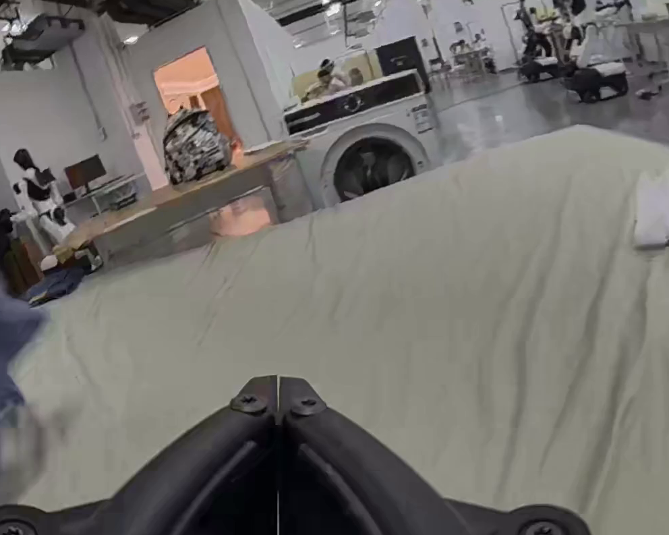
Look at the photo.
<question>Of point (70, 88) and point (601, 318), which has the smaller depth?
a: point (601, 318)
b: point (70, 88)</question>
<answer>a: point (601, 318)</answer>
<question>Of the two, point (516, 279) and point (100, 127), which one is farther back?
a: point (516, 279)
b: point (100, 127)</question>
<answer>b: point (100, 127)</answer>
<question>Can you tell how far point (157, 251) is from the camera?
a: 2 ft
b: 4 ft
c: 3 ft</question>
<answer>b: 4 ft</answer>
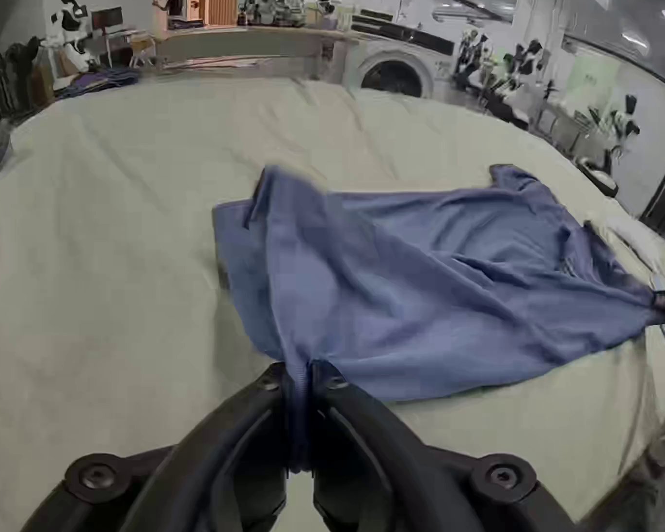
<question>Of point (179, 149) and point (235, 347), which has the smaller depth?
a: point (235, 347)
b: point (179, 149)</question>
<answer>a: point (235, 347)</answer>
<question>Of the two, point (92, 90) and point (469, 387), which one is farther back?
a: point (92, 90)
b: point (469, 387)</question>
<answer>a: point (92, 90)</answer>
